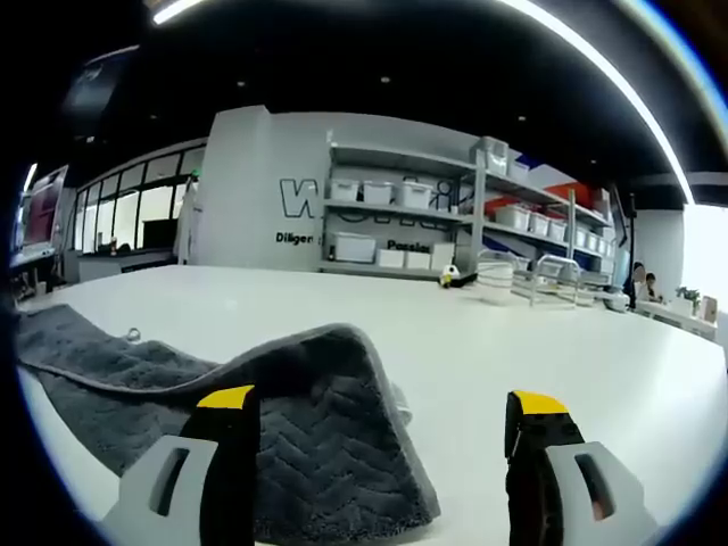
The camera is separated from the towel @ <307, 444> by 12.5 centimetres.
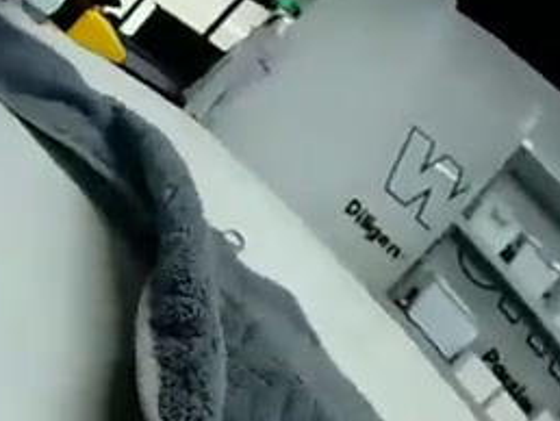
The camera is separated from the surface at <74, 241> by 20.7 centimetres.
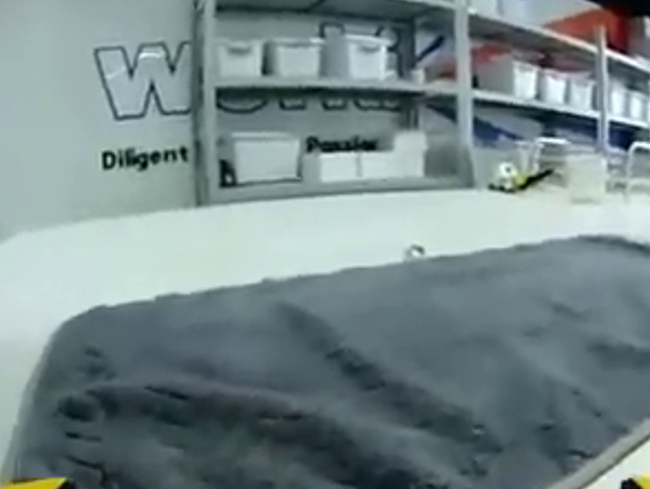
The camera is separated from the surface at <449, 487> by 14.9 centimetres.
